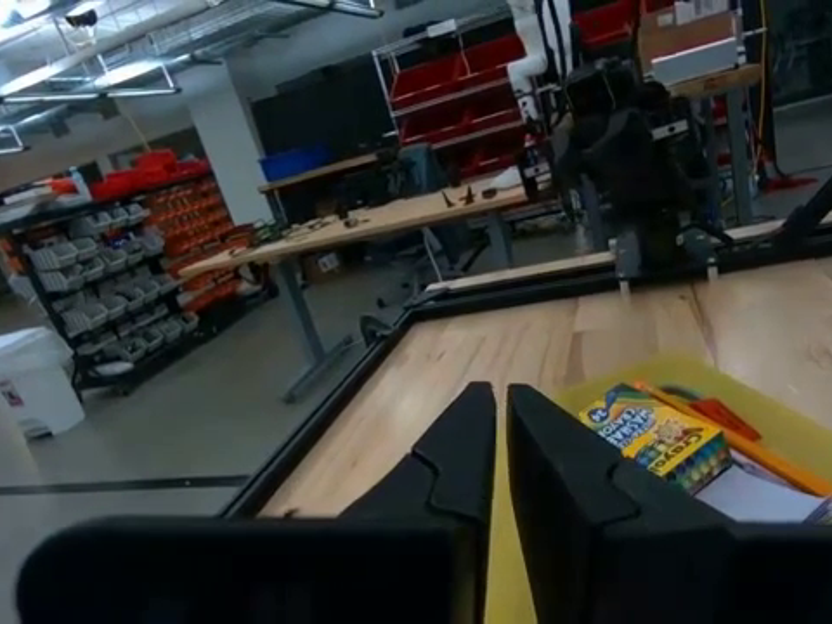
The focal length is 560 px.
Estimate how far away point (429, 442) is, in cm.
7.7
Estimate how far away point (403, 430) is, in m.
0.579
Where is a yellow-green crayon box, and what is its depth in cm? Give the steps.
Pixel: (675, 444)
Edges: (595, 402), (722, 469)
Size in the image = sqrt((722 - 595)**2 + (469 - 402)**2) = 144 px
Physical size ~ 10.2 cm
Distance from the camera = focal length * physical size / size in the image = 560 * 10.2 / 144 = 39.7 cm
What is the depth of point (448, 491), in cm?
6.5
